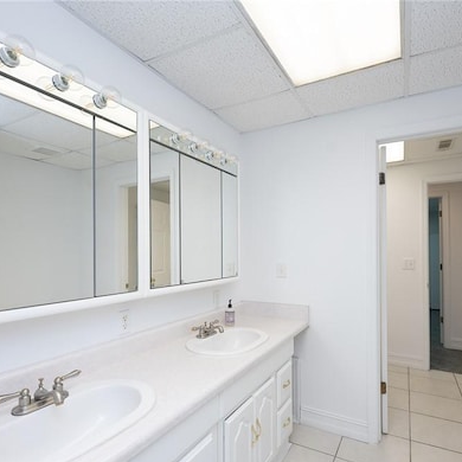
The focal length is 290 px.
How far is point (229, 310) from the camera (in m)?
2.080
